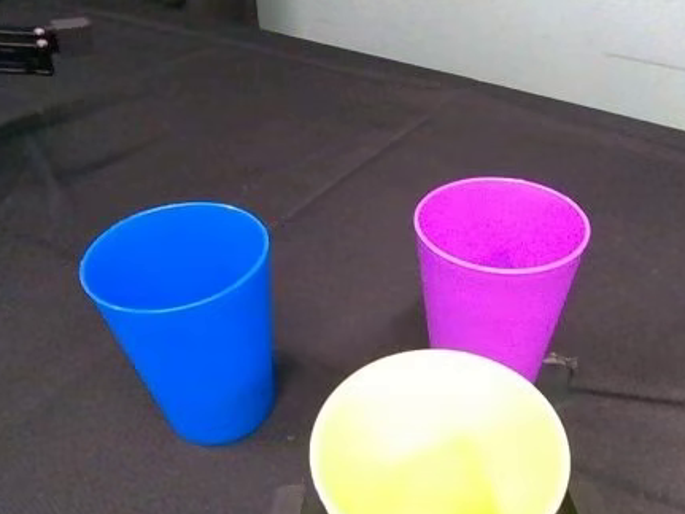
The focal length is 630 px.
- Say how much deeper the spot at pixel (228,78) sits than the spot at pixel (485,123). (in cm) Reply in plain English.
- Something like 9.6 centimetres.
- Say how much deeper the spot at pixel (123,58) sits than the spot at pixel (566,236). (in cm) Reply in plain English.
- Something like 39.1 centimetres.
- Say how much deeper the spot at pixel (483,161) sits than the spot at pixel (175,298). (in cm) Reply in plain English.
- Something like 17.0 centimetres.
- Please compute the straight-line distance between the spot at pixel (566,236) and the spot at pixel (175,298). (in cm) Reply in plain English.
- About 15.8 centimetres, straight-line.
- Tell me the distance from the camera to the spot at pixel (278,177). (in cm) Reply in plain English.
- Depth: 42.8 centimetres.
- How long would a straight line from the spot at pixel (278,177) to the spot at pixel (485,123) be in cm? Reply in plain English.
- My estimate is 16.5 centimetres.
